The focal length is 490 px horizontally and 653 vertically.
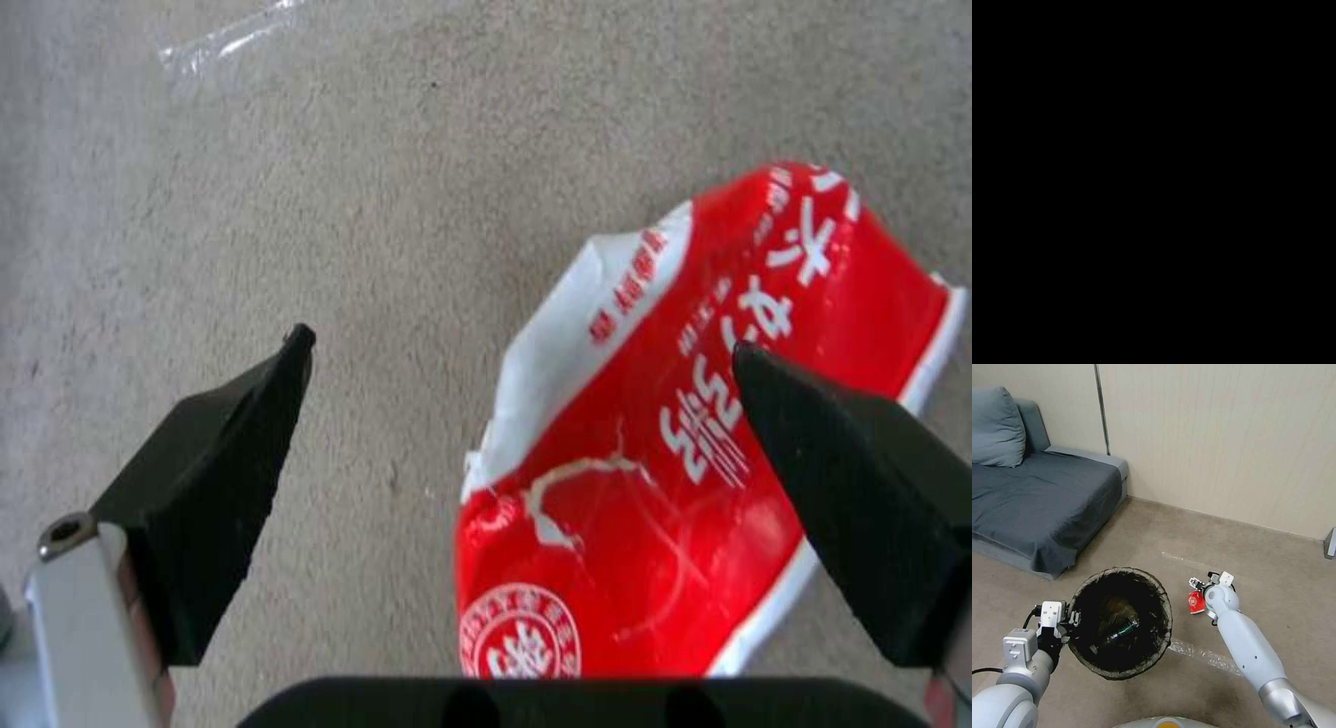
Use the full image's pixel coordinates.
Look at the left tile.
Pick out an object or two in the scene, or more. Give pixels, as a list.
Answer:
- crushed red-and-white cup [699, 445]

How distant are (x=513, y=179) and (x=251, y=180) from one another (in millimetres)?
135

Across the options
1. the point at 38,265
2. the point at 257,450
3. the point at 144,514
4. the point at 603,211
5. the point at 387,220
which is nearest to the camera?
the point at 144,514

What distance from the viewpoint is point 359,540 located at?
0.19 m

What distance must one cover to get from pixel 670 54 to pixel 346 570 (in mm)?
189

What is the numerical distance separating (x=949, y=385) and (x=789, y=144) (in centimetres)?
7.0

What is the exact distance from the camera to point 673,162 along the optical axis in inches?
6.80

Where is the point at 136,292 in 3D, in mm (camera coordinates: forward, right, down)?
(259, -184, -30)

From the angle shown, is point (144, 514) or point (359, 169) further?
point (359, 169)

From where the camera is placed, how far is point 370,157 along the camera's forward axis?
0.716 feet

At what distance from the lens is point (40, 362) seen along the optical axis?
0.28 meters

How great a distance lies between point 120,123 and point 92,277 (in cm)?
7.0

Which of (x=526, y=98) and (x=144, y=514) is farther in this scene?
(x=526, y=98)

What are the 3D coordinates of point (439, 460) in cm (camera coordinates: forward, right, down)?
(18.6, -1.8, 2.6)

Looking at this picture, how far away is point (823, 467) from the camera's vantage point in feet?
0.30

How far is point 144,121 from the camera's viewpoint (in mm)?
278

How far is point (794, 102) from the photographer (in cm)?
16.2

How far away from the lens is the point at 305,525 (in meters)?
0.20
